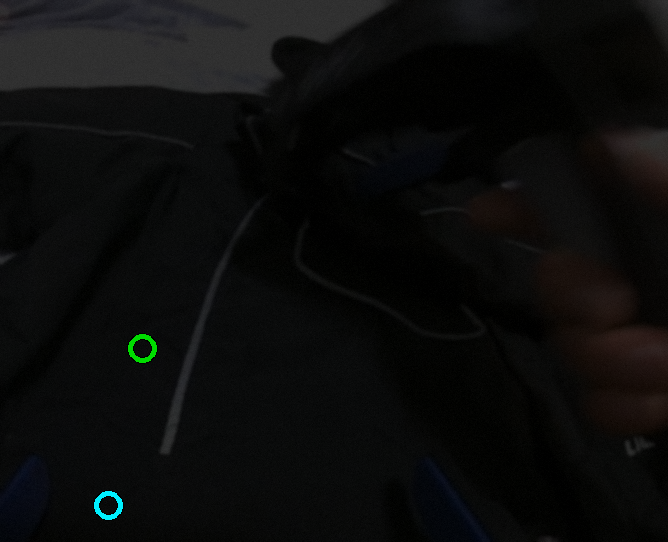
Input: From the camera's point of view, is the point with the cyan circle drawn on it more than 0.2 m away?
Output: no
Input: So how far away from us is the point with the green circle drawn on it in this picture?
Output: 0.135 m
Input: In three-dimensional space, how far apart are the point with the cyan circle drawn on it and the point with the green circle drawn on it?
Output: 0.057 m
